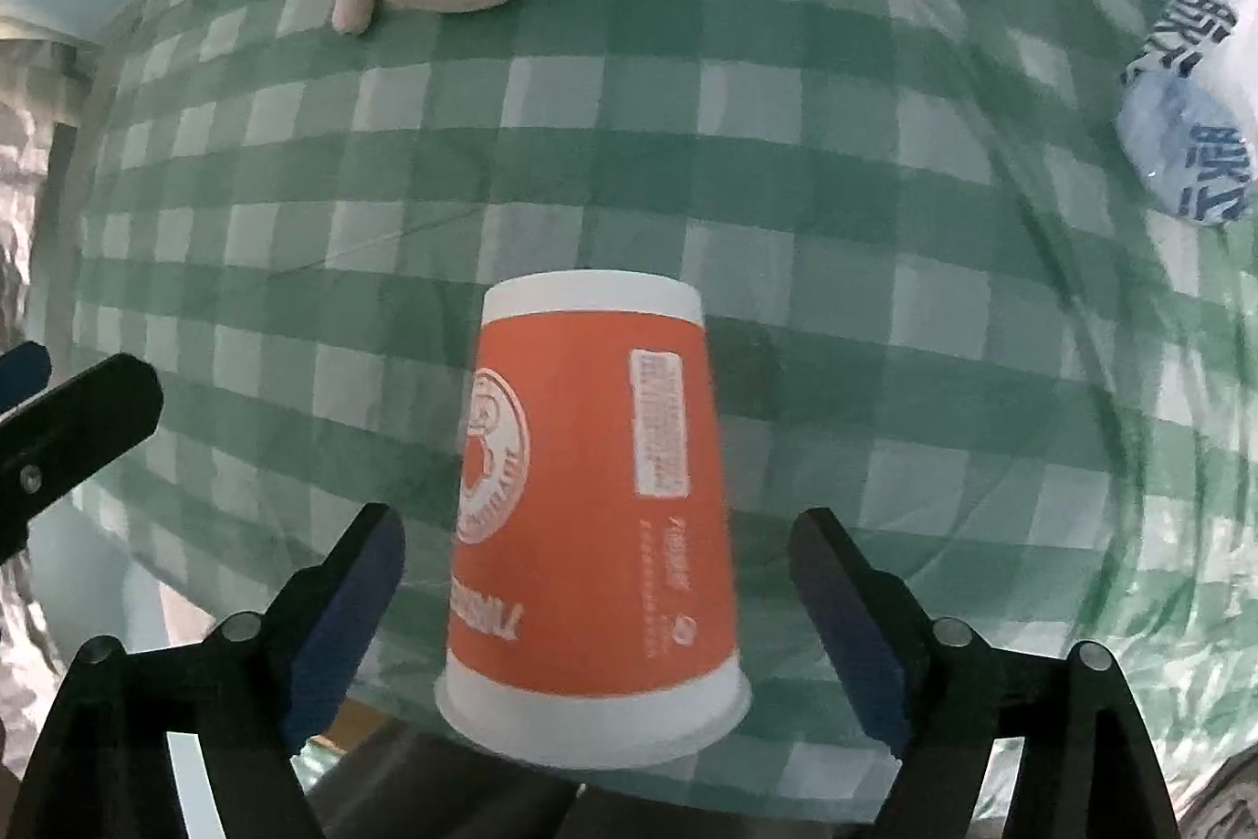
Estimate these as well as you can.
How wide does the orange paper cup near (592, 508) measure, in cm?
6.5cm
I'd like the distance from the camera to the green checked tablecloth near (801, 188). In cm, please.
16.6cm
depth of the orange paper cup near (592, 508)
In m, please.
0.115m
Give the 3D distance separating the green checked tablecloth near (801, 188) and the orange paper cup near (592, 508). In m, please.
0.121m
